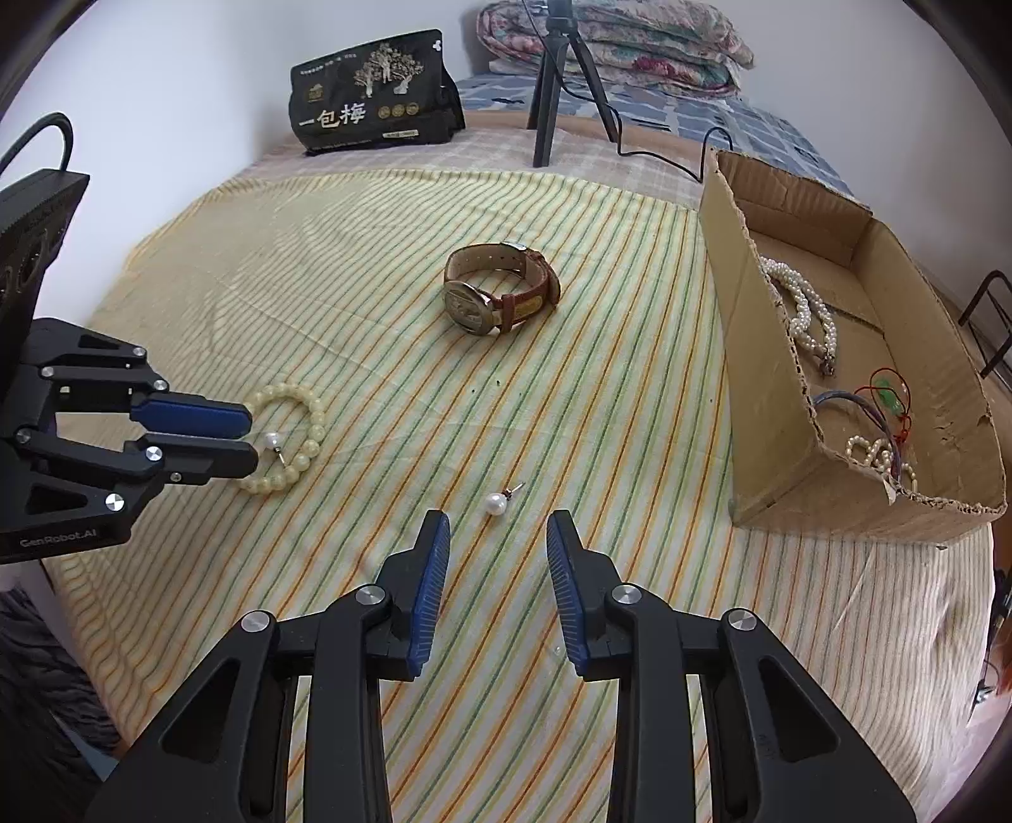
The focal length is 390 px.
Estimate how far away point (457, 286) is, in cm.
17.9
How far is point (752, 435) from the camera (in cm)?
12.5
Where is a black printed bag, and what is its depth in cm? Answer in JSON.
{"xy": [416, 95], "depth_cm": 32.5}
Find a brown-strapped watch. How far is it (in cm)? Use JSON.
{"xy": [475, 309], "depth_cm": 18.1}
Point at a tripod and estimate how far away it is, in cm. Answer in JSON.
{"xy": [543, 109], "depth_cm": 29.1}
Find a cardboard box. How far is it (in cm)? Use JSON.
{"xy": [796, 481], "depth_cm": 9.3}
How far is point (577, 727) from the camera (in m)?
0.10
